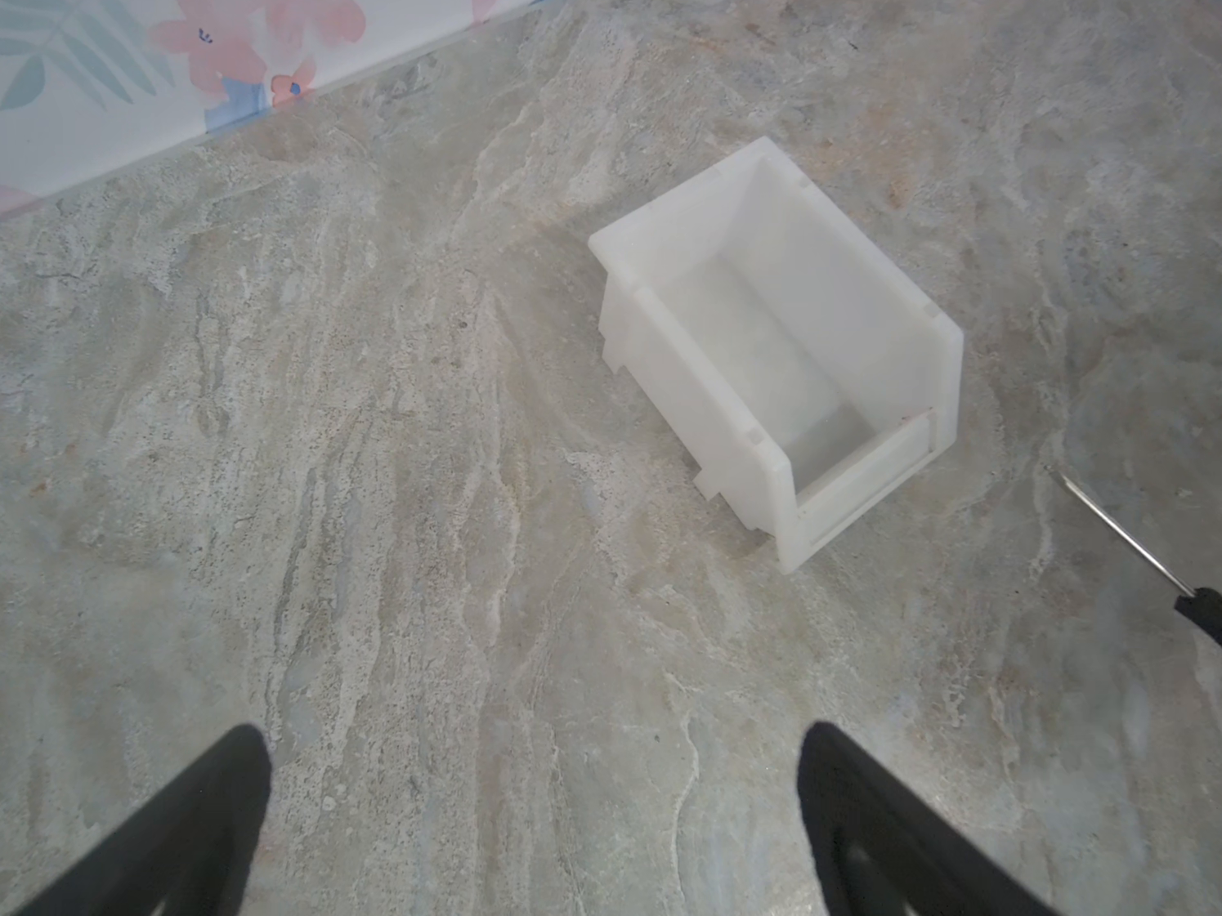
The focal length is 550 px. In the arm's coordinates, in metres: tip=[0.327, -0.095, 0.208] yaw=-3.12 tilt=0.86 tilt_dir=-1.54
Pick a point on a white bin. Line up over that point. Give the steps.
White bin: pixel (772, 332)
Spot straight below the gripper: (544, 695)
Offset right in the picture ≈ 0.141 m
Offset up in the picture ≈ 0.188 m
Picture right, in the arm's axes = (cos(yaw), sin(yaw)) = (cos(-3.12), sin(-3.12)) = (-1.000, -0.022)
Picture up, in the arm's axes = (-sin(yaw), cos(yaw)) = (0.022, -1.000)
Move = offset right × picture right + offset up × picture up = 0.141 × (-1.000, -0.022) + 0.188 × (0.022, -1.000) = (-0.137, -0.191) m
New position = tip + move = (0.327, -0.095) + (-0.137, -0.191) = (0.190, -0.286) m
Distance to move = √((-0.137)² + (-0.191)²) = 0.235 m
Lined up before the move (within 0.02 m)? 0.235 ≥ 0.02, so no
